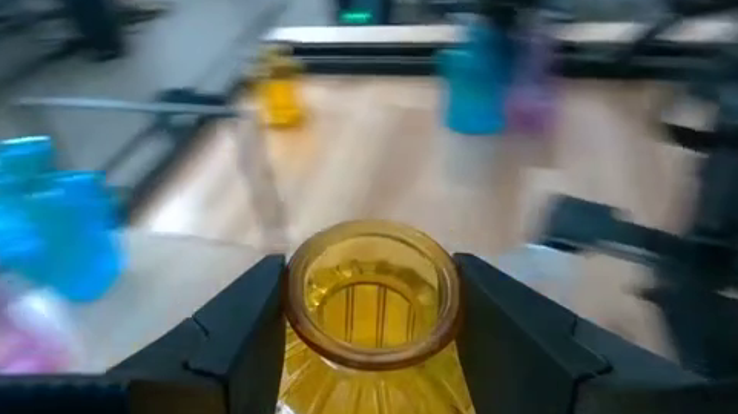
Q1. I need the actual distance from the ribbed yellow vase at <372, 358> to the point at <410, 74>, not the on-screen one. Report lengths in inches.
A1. 26.9 inches.

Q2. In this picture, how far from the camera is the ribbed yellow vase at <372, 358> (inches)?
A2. 3.7 inches.

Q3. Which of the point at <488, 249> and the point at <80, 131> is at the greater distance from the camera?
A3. The point at <80, 131>.

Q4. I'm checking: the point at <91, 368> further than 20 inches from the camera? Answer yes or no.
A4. No.

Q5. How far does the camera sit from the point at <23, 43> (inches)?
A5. 136.4 inches.

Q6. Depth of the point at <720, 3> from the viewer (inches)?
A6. 9.5 inches.

